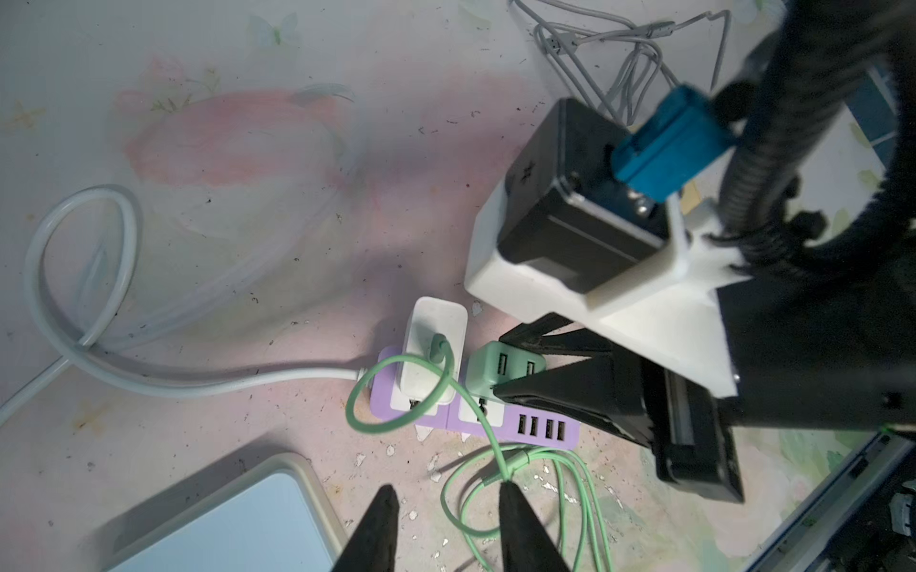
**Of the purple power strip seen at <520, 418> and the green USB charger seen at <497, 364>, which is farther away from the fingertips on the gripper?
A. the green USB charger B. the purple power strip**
B. the purple power strip

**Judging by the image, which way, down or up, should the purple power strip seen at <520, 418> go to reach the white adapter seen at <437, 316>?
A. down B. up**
B. up

